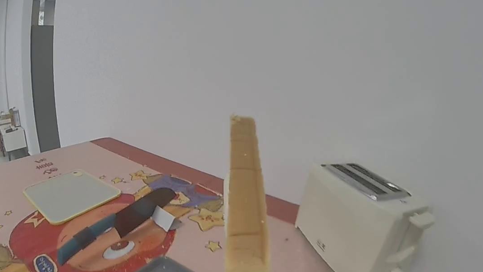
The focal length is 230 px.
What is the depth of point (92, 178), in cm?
61.2
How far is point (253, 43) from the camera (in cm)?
55.7
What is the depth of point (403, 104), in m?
0.42
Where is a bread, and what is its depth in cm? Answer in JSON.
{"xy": [247, 238], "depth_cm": 6.8}
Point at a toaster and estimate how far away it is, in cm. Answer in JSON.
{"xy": [357, 219], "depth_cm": 33.6}
